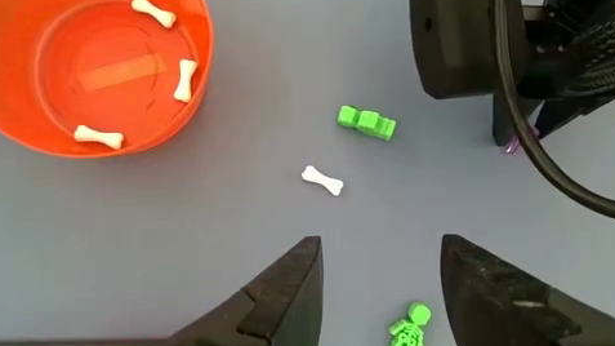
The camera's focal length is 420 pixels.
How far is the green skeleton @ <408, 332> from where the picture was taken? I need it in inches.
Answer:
9.4 inches.
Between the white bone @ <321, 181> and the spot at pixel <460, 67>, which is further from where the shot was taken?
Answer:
The white bone @ <321, 181>.
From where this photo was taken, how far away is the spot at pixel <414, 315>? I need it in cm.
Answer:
24.0 centimetres.
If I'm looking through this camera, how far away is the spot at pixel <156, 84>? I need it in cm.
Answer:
25.5 centimetres.
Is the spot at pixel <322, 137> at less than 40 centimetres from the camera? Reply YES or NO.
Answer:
YES.
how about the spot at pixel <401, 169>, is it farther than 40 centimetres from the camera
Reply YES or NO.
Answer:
NO.
